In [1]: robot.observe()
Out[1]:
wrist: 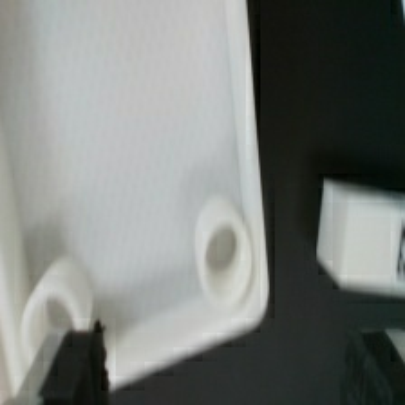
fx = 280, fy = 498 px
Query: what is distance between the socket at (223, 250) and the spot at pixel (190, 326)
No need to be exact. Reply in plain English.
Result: Approximately 4 cm.
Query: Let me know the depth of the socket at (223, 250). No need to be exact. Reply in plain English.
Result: Maybe 20 cm.
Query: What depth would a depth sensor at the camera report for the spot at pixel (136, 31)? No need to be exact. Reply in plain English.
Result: Approximately 17 cm.
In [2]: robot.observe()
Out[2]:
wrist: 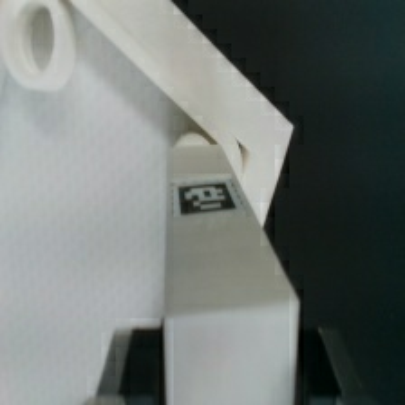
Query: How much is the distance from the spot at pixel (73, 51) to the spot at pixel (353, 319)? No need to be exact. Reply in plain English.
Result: Close to 22 cm.
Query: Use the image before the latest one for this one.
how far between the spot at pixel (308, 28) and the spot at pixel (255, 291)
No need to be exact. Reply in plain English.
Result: About 11 cm apart.
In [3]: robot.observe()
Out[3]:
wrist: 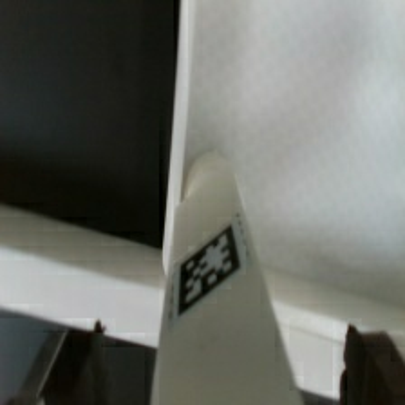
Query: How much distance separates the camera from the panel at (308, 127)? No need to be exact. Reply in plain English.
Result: 17 cm, roughly.
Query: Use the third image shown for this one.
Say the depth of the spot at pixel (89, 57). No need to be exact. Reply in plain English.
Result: Roughly 16 cm.
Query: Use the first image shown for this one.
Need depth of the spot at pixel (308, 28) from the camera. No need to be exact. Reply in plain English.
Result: 19 cm.
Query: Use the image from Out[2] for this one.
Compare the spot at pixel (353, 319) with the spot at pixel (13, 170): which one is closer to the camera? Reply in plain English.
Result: Going with the spot at pixel (13, 170).
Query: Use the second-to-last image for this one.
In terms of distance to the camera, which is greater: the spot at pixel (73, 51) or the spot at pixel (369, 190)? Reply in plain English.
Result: My answer is the spot at pixel (369, 190).
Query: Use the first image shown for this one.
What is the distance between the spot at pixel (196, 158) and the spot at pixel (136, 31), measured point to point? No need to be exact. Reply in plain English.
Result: Estimated: 6 cm.
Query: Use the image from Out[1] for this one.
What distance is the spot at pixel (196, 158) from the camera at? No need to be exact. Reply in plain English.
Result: 19 cm.
